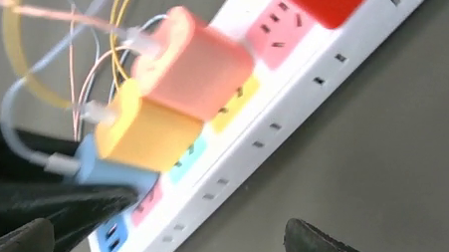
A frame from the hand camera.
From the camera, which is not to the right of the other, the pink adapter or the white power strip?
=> the white power strip
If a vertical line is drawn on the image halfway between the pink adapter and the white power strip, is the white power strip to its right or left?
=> left
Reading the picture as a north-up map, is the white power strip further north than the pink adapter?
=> no
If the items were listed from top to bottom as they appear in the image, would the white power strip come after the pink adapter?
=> yes
